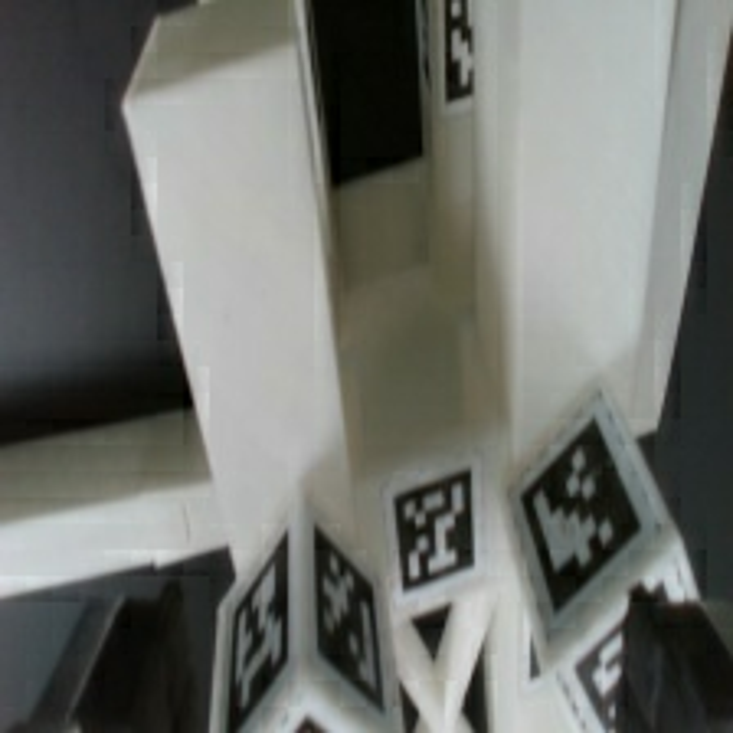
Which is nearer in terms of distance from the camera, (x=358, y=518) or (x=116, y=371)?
(x=358, y=518)

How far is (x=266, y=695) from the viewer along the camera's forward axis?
10.4 cm

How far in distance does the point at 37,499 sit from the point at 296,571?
148 millimetres

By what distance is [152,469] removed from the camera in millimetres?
208

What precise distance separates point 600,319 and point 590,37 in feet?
0.123

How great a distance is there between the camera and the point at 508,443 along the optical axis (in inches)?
5.04

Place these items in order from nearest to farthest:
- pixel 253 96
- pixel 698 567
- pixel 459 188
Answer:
pixel 253 96 → pixel 459 188 → pixel 698 567

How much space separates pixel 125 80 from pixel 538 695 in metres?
0.182

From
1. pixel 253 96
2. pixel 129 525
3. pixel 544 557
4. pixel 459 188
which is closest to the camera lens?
pixel 253 96

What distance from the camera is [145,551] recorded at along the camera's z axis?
0.208 metres

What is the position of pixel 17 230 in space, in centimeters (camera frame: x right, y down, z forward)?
(-13.2, -2.7, 19.3)

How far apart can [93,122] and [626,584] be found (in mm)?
186

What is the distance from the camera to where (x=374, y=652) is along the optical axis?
0.391 feet

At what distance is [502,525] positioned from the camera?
137mm

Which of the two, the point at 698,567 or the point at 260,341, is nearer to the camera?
the point at 260,341

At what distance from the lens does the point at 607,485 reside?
113 millimetres

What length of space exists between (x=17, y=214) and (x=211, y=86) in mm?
145

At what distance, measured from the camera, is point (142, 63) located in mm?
100

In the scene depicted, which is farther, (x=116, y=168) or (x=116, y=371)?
(x=116, y=371)

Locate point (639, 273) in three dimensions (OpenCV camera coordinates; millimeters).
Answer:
(60, -11, 115)

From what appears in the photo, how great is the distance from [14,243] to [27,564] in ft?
0.233

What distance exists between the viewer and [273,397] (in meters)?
0.112

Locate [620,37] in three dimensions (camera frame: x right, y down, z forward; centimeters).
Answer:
(4.7, -3.4, 9.7)
